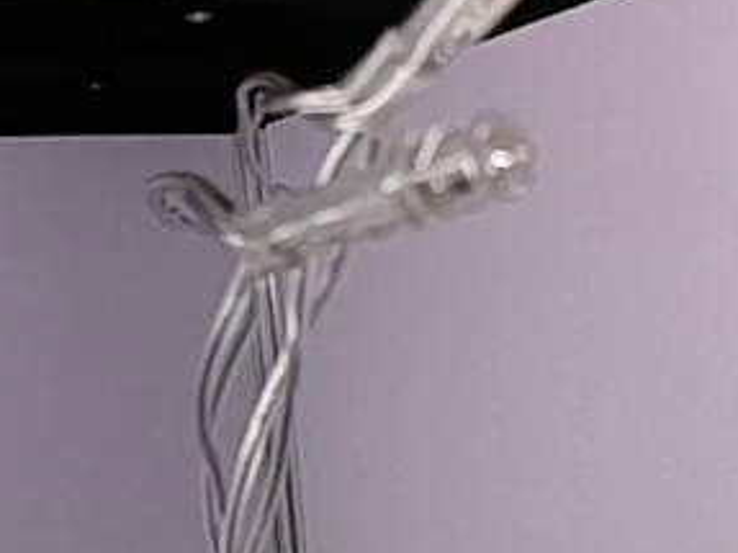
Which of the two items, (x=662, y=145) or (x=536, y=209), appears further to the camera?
(x=536, y=209)

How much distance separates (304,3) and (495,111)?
12.975 ft

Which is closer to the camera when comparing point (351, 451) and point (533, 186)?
point (533, 186)

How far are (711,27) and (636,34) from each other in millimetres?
66

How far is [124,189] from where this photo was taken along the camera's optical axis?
37.26 inches

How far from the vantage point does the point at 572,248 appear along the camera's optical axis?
2.290ft

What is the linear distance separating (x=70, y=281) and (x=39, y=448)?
18.4cm

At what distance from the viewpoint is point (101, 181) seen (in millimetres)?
930

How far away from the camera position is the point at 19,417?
2.814ft

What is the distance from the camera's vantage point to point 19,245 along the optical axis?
86.8cm

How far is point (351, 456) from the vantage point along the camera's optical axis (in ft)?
3.126

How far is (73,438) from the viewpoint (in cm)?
89.4

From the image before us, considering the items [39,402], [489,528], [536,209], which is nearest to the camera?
[536,209]

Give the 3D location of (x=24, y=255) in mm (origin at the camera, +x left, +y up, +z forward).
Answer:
(360, 19, 870)

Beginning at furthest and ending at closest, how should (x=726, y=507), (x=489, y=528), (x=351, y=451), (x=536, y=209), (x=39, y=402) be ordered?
(x=351, y=451) → (x=39, y=402) → (x=489, y=528) → (x=536, y=209) → (x=726, y=507)

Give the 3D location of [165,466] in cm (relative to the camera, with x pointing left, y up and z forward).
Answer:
(22.5, -21.7, 95.9)

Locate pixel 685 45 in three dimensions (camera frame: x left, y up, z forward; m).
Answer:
(-0.232, 0.161, 0.593)

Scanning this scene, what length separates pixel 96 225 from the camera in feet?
3.027

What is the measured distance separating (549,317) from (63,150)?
21.26 inches

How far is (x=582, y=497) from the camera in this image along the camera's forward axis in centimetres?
70.8

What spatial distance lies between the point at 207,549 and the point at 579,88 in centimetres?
66.5

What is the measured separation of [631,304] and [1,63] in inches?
157.82

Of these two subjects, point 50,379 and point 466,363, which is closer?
point 466,363
